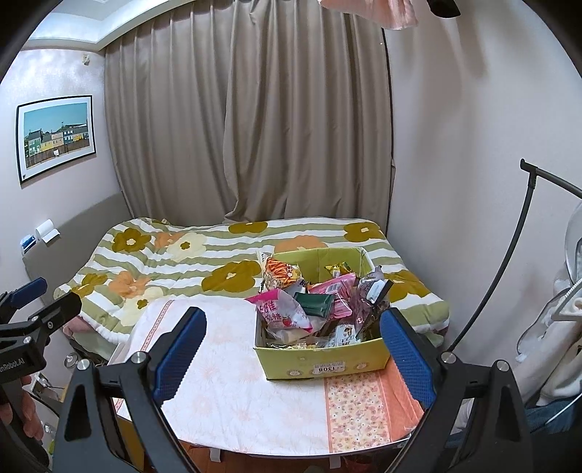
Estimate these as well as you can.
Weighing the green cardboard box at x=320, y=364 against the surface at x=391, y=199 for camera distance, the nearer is the green cardboard box at x=320, y=364.
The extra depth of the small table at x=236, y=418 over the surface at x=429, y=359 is 9.5 inches.
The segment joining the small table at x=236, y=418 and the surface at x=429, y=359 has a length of 15.4 inches.
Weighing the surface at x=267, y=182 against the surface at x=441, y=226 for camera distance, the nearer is the surface at x=441, y=226.
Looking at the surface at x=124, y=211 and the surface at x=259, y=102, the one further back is the surface at x=124, y=211.
